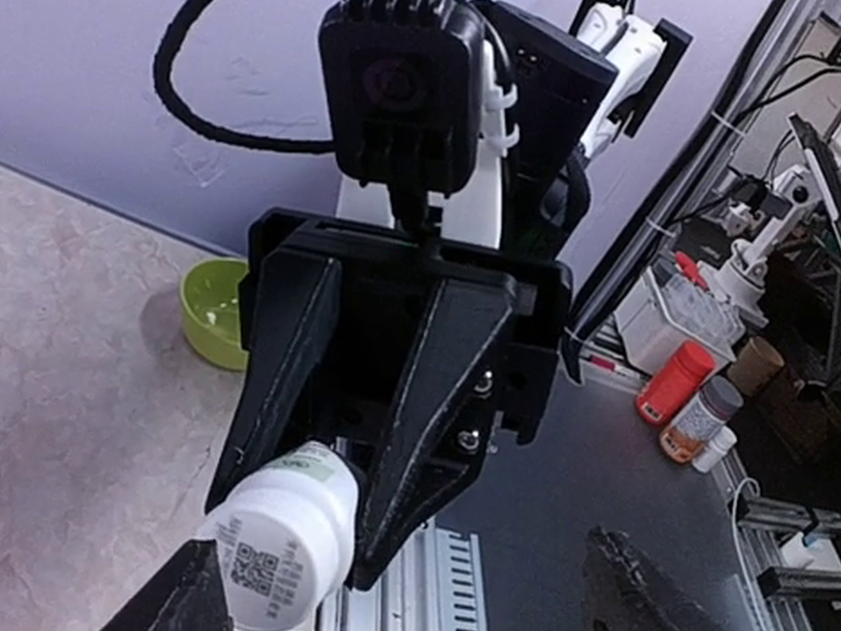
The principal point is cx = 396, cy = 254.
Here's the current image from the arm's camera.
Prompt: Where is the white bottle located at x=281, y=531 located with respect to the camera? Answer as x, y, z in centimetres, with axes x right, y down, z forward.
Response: (-1.9, 4.6, 9.8)

